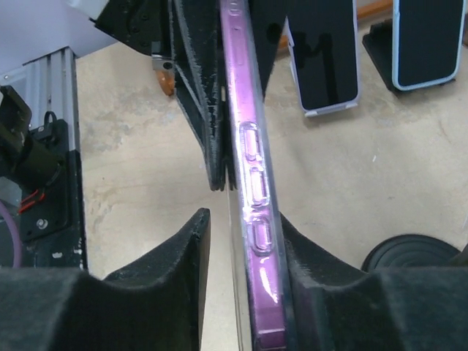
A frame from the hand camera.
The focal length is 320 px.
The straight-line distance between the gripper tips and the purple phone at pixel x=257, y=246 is 6.5 cm.
